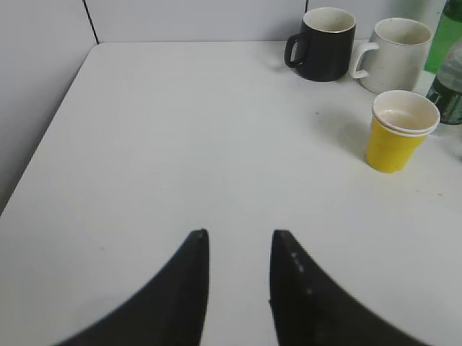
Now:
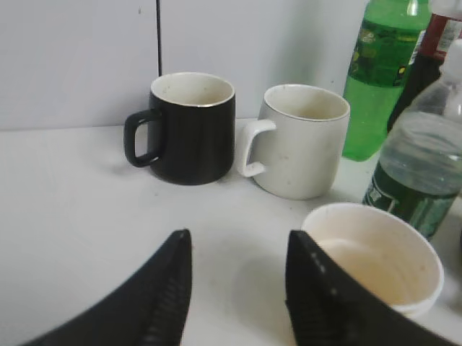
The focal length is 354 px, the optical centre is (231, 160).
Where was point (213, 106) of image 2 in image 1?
[340, 32]
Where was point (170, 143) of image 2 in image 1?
[310, 54]
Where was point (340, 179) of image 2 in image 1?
[421, 86]
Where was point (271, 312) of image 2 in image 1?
[355, 144]
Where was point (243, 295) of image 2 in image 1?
[342, 136]
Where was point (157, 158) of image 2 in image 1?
[301, 63]
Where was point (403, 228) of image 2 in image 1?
[429, 105]
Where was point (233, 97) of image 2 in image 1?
[354, 27]
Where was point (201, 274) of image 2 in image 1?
[321, 125]
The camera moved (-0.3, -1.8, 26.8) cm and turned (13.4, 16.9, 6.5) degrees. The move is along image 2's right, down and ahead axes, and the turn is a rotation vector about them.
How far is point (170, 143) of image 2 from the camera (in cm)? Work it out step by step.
In image 1: (310, 54)
Lens distortion: small
Without the rotation = (310, 54) rotated by (-13.4, -16.9, -6.5) degrees = (196, 139)
Parallax in x = 196 − 170 = 26 px
Pixels from centre = 196 − 231 = -35 px
Depth = (focal length × move right − pixels from centre × move ahead) ÷ parallax = (354 × (-0.3) − (-35) × 26.8) ÷ 26 = (-106.2 − (-938)) ÷ 26 = 831.8 ÷ 26 = 32.0 cm
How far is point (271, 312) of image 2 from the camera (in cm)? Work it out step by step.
In image 1: (355, 144)
Lens distortion: small
Without the rotation = (355, 144) rotated by (-13.4, -16.9, -6.5) degrees = (249, 219)
Parallax in y = 219 − 312 = -93 px
Pixels from centre = 219 − 160 = 59 px
Depth = (focal length × move down − pixels from centre × move ahead) ÷ parallax = (354 × (-1.8) − 59 × 26.8) ÷ (-93) = (-637.2 − 1581.2) ÷ (-93) = -2218.4 ÷ (-93) = 23.9 cm
